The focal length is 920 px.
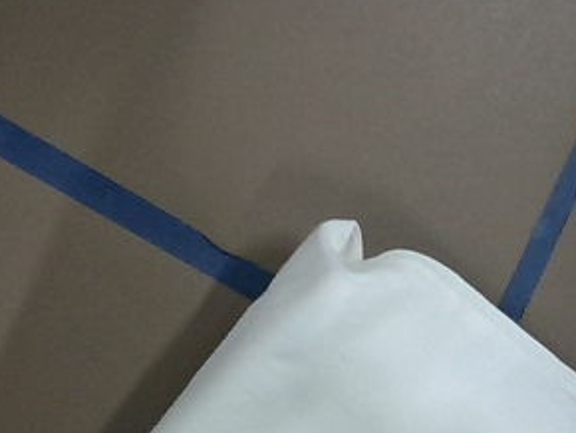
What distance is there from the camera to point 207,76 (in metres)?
0.27

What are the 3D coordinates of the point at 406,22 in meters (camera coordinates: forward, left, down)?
(0.287, -0.037, -0.061)

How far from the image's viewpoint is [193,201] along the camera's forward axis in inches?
10.61

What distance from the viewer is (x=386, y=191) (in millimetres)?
288

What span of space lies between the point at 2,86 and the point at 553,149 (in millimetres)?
175

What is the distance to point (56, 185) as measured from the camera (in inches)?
10.10

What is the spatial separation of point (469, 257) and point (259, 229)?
7.1cm

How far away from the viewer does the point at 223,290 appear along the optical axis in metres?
0.27

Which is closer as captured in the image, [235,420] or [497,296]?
[235,420]

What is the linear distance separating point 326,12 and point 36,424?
5.71 inches

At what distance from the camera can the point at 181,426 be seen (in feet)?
0.85

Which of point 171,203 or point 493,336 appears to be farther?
point 493,336

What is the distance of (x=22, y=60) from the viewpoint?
25.4cm

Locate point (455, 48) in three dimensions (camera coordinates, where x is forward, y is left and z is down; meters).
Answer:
(0.293, -0.054, -0.054)

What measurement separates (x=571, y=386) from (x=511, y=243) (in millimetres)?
49

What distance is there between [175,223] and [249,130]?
3.5 centimetres

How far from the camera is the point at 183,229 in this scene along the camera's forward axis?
26.8cm

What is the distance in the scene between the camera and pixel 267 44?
0.27 m

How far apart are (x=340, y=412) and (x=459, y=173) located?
84 mm

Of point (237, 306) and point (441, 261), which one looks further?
point (441, 261)

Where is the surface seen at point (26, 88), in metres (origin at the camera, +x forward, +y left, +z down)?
(0.254, 0.072, -0.035)
